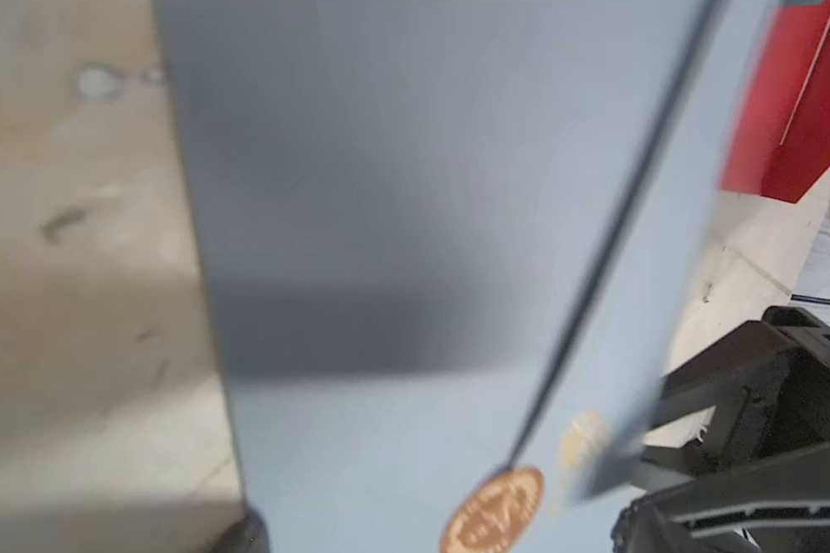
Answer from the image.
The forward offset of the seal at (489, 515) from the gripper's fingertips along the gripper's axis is 2.7 cm.
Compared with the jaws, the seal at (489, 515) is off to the right.
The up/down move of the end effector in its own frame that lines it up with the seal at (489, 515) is 3.1 cm down.
